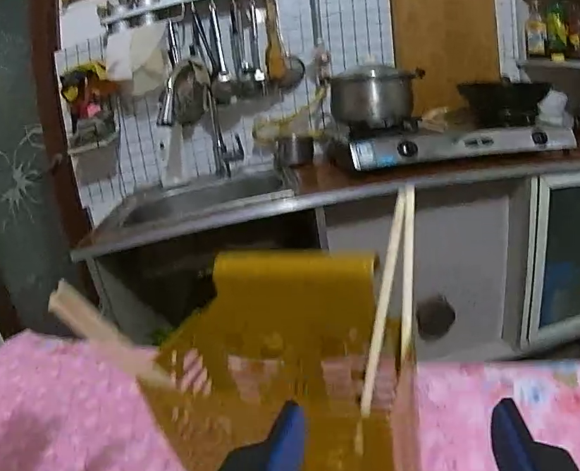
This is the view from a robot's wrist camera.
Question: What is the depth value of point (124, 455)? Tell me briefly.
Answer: Depth: 0.34 m.

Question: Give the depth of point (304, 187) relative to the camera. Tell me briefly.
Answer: Close to 1.07 m.

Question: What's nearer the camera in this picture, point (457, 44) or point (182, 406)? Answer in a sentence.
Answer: Pretty sure it's point (182, 406).

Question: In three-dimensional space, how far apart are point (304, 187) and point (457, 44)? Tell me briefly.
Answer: Around 0.91 m.

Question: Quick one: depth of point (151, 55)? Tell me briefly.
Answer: About 1.25 m from the camera.

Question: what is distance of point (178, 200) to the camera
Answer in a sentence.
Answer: The depth is 1.24 m.

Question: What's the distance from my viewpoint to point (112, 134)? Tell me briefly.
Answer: About 1.37 m from the camera.

